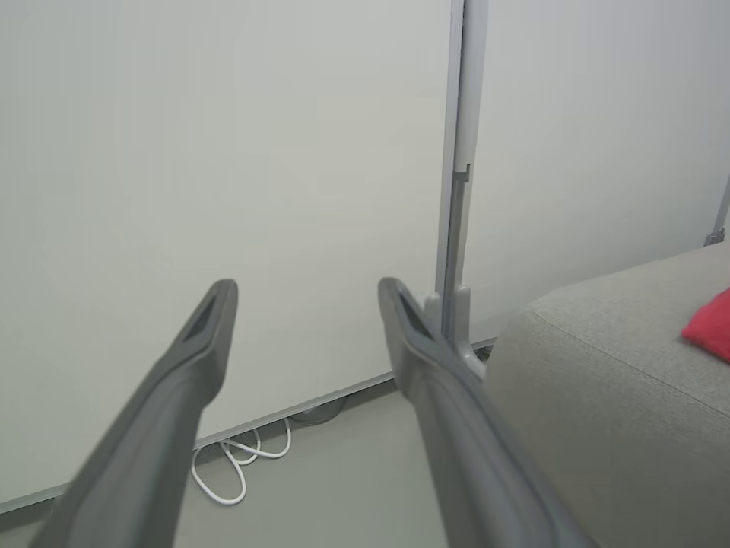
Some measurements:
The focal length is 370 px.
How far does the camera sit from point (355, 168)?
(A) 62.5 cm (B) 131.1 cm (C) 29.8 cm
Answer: A
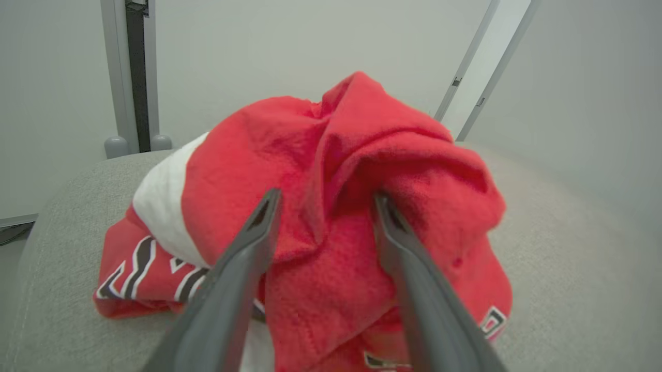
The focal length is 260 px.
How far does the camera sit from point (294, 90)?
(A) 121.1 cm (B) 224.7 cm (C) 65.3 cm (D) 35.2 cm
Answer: C
